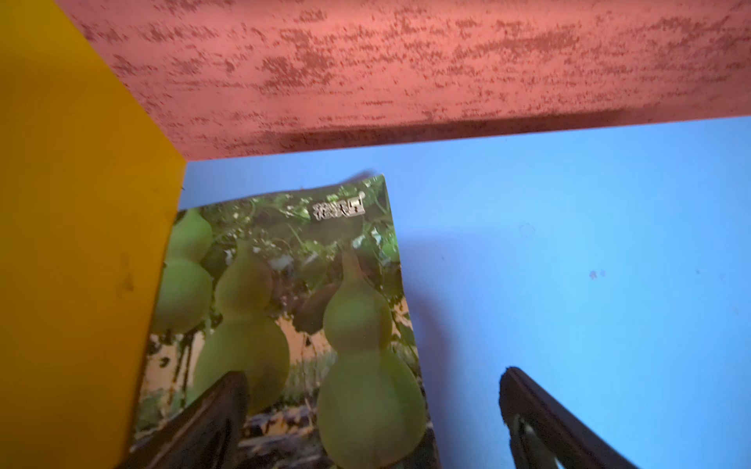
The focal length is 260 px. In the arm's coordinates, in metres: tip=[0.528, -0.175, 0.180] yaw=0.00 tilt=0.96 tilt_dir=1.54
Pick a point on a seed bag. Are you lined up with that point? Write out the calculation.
Seed bag: pixel (284, 325)
Spot straight below the gripper: (371, 381)
Error right in the picture ~ -0.038 m
Error up in the picture ~ 0.021 m
Picture right, in the arm's axes = (cos(yaw), sin(yaw)) = (cos(0.00), sin(0.00)) = (1.000, 0.000)
Picture up, in the arm's axes = (-sin(yaw), cos(yaw)) = (0.000, 1.000)
Move = error right * picture right + error up * picture up = -0.038 * (1.000, 0.000) + 0.021 * (0.000, 1.000) = (-0.038, 0.021) m
New position = tip + move = (0.528, -0.175) + (-0.038, 0.021) = (0.490, -0.154) m
Distance to move = sqrt((-0.038)**2 + 0.021**2) = 0.043 m
Lined up (within 0.02 m)? 0.043 >= 0.02, so no
